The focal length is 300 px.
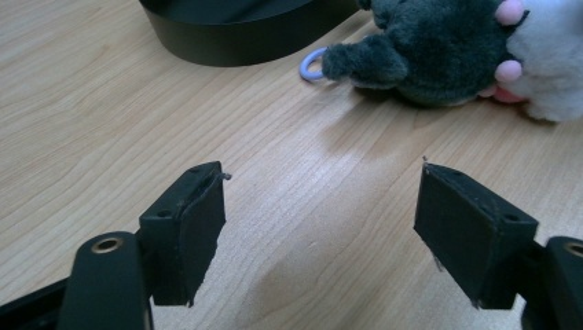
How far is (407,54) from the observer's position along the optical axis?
0.468 ft

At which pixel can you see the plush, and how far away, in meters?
(426,55), 0.139 meters

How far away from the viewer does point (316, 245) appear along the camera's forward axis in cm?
12.9

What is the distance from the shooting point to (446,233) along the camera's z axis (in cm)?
8.1

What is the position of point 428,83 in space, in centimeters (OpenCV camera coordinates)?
(6.7, -4.0, 14.4)

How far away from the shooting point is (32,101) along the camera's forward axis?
0.200 metres

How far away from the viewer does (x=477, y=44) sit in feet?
0.439

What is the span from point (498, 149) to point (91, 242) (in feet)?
0.564

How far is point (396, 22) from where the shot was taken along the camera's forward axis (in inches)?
5.85

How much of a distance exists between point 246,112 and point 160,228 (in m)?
0.119

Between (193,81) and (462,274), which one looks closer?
(462,274)

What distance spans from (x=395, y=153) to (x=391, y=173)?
0.013 m

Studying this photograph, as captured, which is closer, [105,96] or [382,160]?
[382,160]

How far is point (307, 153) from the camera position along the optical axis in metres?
0.157

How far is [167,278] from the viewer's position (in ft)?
0.235

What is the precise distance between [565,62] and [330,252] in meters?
0.129

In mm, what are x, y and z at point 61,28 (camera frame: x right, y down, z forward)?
(-195, -116, 252)

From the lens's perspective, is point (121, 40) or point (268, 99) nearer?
point (268, 99)
